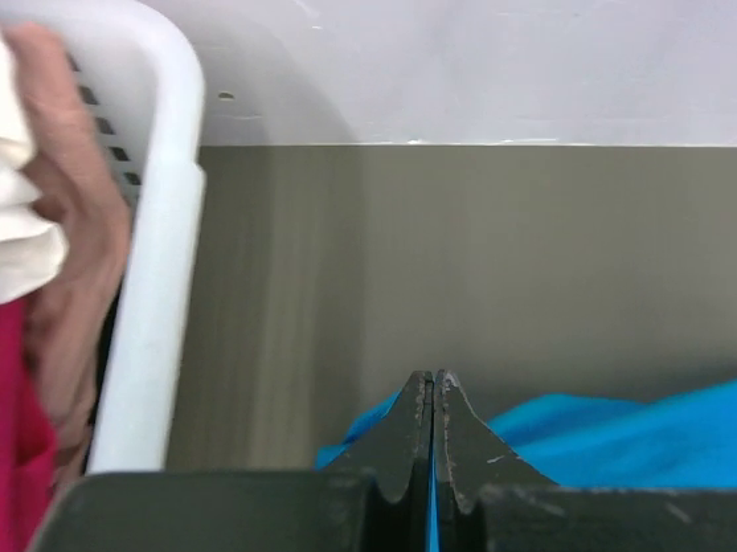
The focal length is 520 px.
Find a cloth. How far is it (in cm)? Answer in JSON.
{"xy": [69, 168], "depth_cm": 18.0}
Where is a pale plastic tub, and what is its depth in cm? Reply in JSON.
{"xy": [136, 62], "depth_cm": 16.8}
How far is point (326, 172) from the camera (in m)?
0.27
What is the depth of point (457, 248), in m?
0.26
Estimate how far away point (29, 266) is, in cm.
16.4
